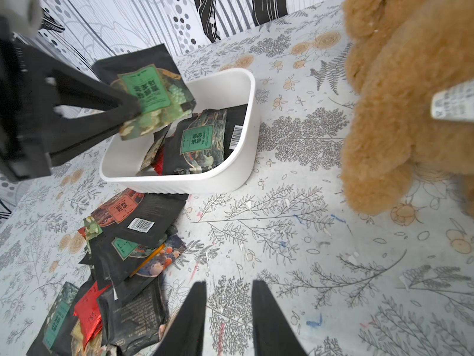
Prompt: Would a gripper starting at the left edge of the image have more or less risk of hitting the tan plush toy at 408,107 than one at the right edge?
Response: less

Prompt: When painting this scene from back to front, would the tan plush toy at 408,107 be painted after the green label at 147,89?
Response: yes

Prompt: Would an on-camera flash light the tan plush toy at 408,107 more strongly than the green label at 147,89?
Response: yes

Prompt: In image pixels, stepping by dx = x of the green label at 147,89 minus x of the tan plush toy at 408,107 moves you which way, left or right?
Response: left

